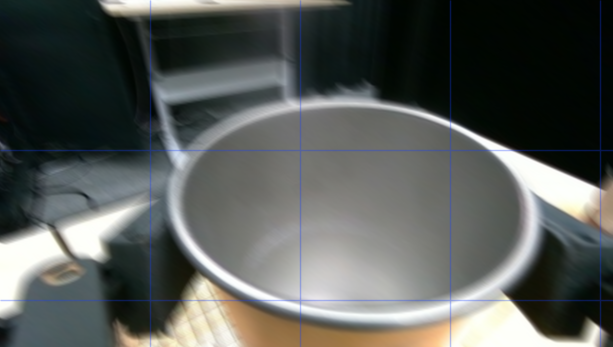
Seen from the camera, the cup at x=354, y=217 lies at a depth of 0.12 m.
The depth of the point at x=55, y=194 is 1.41 m.
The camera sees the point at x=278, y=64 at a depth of 1.85 m.
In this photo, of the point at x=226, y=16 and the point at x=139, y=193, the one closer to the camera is the point at x=139, y=193.
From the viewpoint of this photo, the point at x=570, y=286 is 0.06 m away.
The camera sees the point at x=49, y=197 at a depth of 1.39 m.
